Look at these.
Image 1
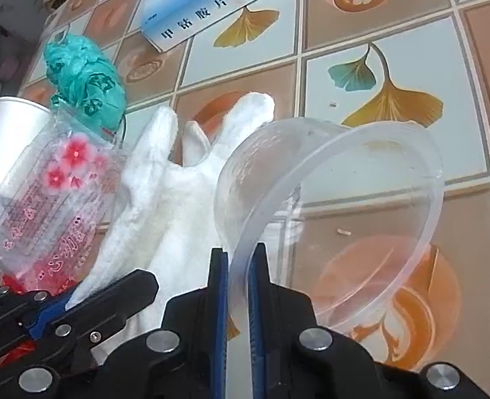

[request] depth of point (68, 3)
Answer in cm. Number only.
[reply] 52.9
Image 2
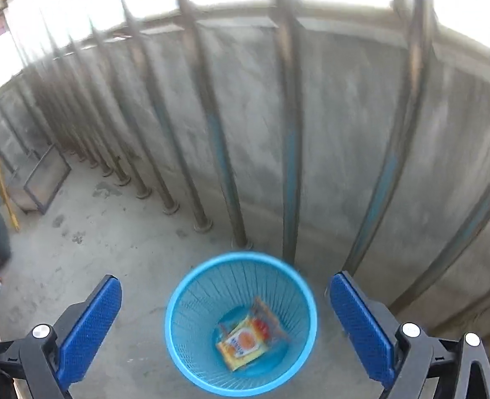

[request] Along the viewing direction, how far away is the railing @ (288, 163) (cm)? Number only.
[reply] 38.5
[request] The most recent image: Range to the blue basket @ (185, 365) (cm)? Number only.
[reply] 34.3
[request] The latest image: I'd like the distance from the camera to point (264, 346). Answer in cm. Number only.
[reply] 49.1
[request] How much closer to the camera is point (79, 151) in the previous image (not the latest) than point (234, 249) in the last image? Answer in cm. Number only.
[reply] 45.6
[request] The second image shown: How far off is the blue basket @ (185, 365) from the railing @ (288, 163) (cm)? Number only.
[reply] 35.7
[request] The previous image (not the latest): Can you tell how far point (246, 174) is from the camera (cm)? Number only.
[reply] 13.6
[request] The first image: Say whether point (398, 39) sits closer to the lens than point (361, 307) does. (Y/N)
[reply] N
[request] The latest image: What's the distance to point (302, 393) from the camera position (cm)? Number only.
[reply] 43.8
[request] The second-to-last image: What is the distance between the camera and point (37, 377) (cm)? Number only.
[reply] 6.7
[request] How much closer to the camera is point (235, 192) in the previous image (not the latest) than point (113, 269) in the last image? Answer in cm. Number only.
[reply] 57.5
